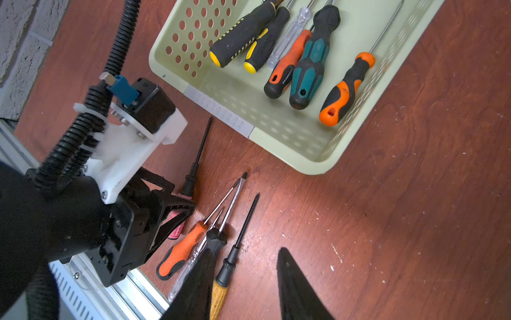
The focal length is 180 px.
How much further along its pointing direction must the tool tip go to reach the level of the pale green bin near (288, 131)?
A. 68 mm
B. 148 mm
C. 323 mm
B
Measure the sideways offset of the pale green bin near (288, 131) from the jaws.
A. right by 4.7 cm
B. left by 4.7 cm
A
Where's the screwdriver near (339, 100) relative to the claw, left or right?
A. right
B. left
A
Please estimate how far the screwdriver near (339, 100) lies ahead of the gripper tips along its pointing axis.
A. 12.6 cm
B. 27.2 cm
A
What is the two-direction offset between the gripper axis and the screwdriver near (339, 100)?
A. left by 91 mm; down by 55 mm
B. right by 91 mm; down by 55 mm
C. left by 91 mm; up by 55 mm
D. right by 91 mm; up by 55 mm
D
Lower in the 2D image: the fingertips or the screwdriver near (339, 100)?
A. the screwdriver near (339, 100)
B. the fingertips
B
